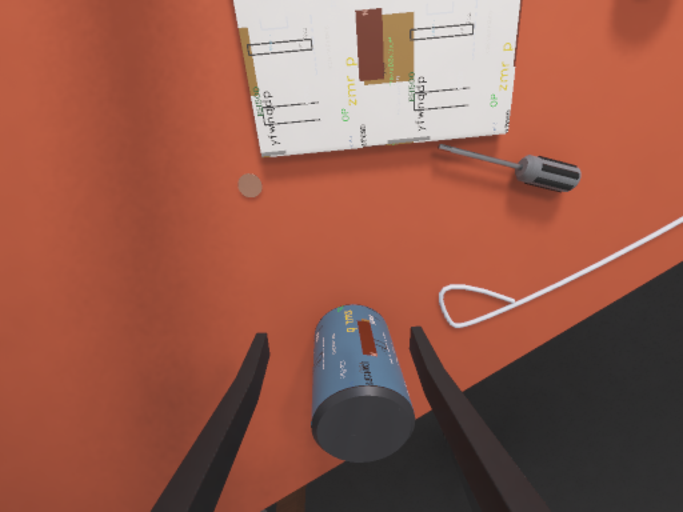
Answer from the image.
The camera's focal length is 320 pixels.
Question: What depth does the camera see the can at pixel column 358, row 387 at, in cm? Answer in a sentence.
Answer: It's 21.3 cm away.

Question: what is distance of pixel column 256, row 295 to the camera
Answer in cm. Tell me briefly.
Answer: 30.2 cm or so.

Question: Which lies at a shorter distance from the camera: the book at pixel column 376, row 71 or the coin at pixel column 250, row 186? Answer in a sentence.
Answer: It's the book.

